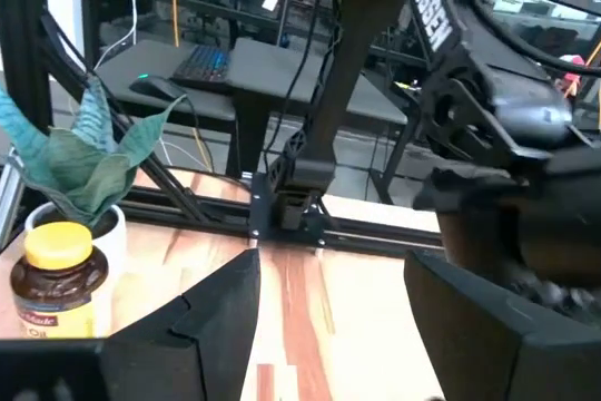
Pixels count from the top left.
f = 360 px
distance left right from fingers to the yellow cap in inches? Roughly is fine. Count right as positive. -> -8
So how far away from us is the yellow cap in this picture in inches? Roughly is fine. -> 11
